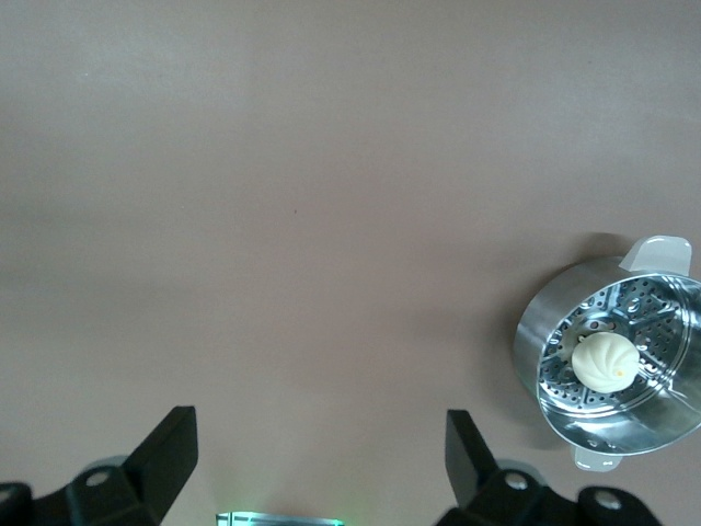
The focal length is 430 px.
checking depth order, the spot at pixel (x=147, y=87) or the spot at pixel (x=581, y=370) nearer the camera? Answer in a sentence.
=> In this photo, of the spot at pixel (x=147, y=87) and the spot at pixel (x=581, y=370), the one closer to the camera is the spot at pixel (x=147, y=87).
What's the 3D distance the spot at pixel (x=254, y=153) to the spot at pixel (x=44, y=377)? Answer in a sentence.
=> The segment joining the spot at pixel (x=254, y=153) and the spot at pixel (x=44, y=377) has a length of 425 mm.
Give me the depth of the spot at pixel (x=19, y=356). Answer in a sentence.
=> Along the camera's viewing axis, the spot at pixel (x=19, y=356) is 563 mm out.
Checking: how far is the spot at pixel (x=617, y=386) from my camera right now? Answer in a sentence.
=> The spot at pixel (x=617, y=386) has a depth from the camera of 527 mm.
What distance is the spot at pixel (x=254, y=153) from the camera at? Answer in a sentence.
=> The camera is separated from the spot at pixel (x=254, y=153) by 491 mm.
